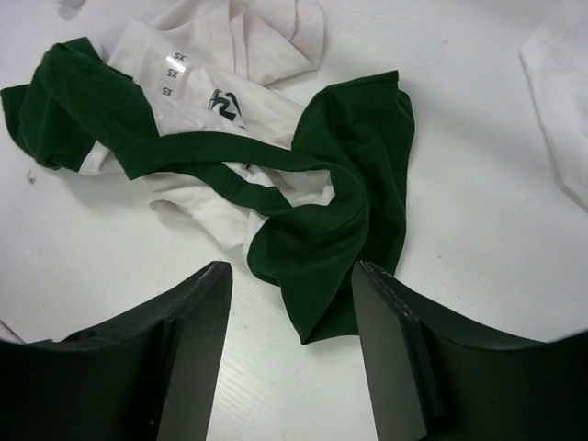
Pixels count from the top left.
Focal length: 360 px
### Check whether the distance from the camera to the spot at (67,252) is below 0.2 meters. (yes/no)
no

### Check whether the distance from the camera to the spot at (521,176) is below 0.4 meters. (yes/no)
yes

### Check whether the distance from the camera to the spot at (61,123) is below 0.2 meters. (yes/no)
no

### Check whether the distance from the camera to the spot at (183,307) is below 0.14 meters. (yes/no)
yes

### Check whether the distance from the camera to the spot at (440,16) is below 0.2 meters. (yes/no)
no

### Check whether the distance from the camera to the spot at (130,264) is below 0.88 meters. (yes/no)
yes

